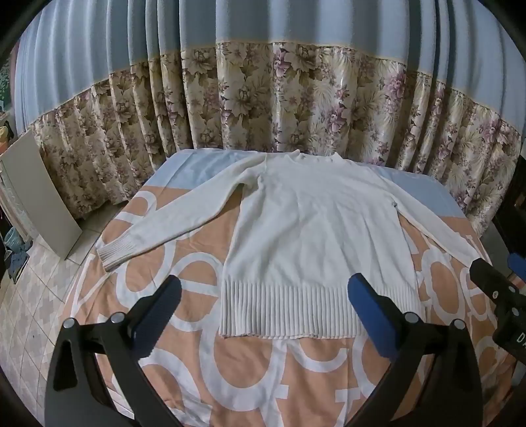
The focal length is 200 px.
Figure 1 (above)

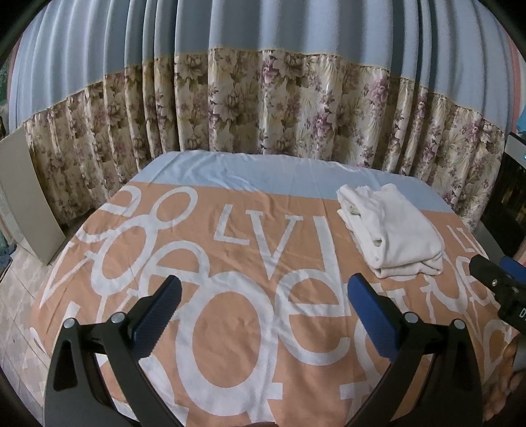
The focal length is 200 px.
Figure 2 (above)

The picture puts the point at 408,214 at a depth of 343mm.
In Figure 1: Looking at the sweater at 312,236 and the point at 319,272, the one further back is the sweater at 312,236.
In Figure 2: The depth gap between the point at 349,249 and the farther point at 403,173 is 420mm.
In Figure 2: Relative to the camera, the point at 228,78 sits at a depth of 637mm.
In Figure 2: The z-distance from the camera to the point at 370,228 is 288mm.
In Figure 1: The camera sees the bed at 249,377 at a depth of 198mm.
